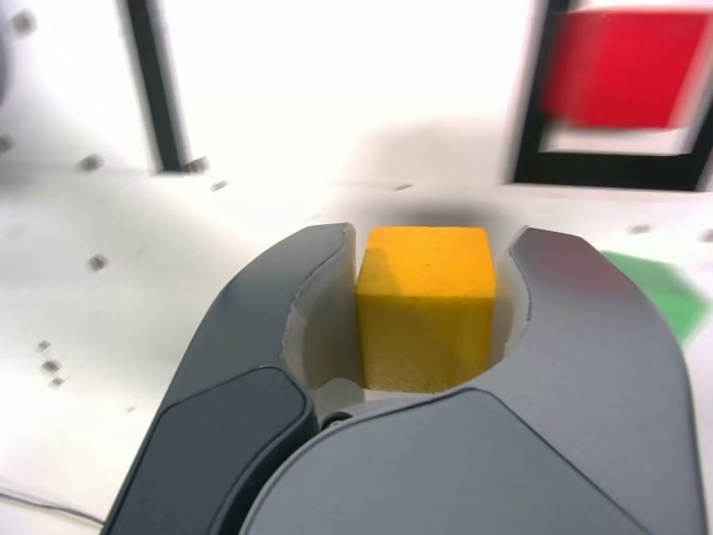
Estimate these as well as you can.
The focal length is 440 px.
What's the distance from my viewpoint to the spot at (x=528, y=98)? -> 20.2 centimeters
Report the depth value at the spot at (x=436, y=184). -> 22.8 centimeters
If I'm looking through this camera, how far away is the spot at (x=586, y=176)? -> 21.7 centimeters
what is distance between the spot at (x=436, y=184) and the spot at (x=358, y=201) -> 4.2 centimeters
